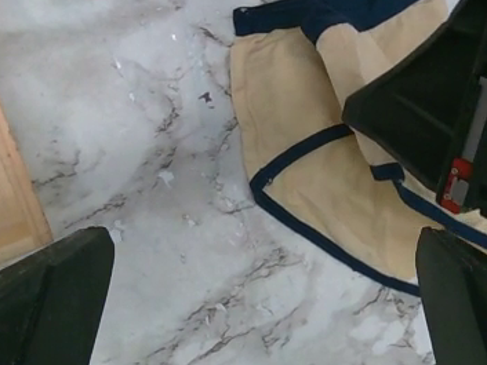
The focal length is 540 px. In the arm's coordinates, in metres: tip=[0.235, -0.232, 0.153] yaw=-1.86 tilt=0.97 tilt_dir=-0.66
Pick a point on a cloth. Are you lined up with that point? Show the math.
Cloth: at (305, 50)
Where the gripper would land, going straight down: (146, 211)
Gap right in the picture ≈ 0.090 m
Gap up in the picture ≈ 0.089 m
Picture right, in the arm's axes = (cos(yaw), sin(yaw)) = (cos(-1.86), sin(-1.86)) = (-0.285, -0.958)
Picture up, in the arm's axes = (-sin(yaw), cos(yaw)) = (0.958, -0.285)
Move = gap right × picture right + gap up × picture up = 0.090 × (-0.285, -0.958) + 0.089 × (0.958, -0.285) = (0.060, -0.112) m
New position = tip + move = (0.235, -0.232) + (0.060, -0.112) = (0.295, -0.344) m
Distance to move = √(0.060² + (-0.112)²) = 0.127 m
Lined up (within 0.02 m)? 0.127 ≥ 0.02, so no
